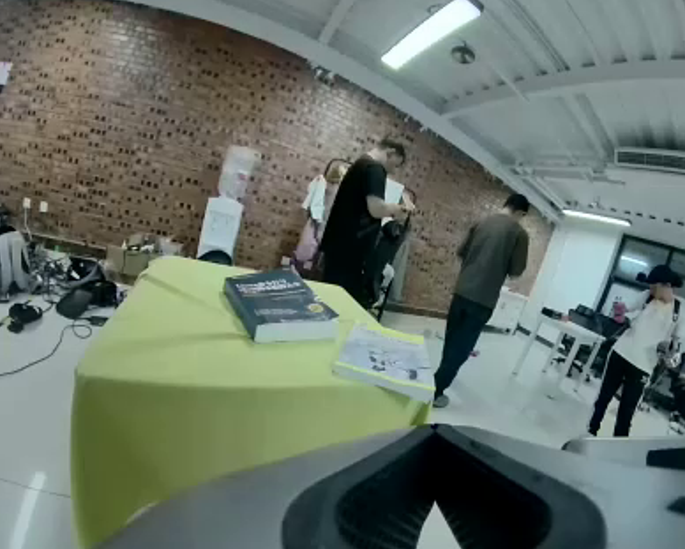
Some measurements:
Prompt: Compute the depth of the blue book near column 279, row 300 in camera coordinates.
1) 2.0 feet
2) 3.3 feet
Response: 1

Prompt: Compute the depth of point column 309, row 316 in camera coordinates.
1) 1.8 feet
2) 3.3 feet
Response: 1

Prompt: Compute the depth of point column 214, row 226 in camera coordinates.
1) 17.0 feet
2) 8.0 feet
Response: 2

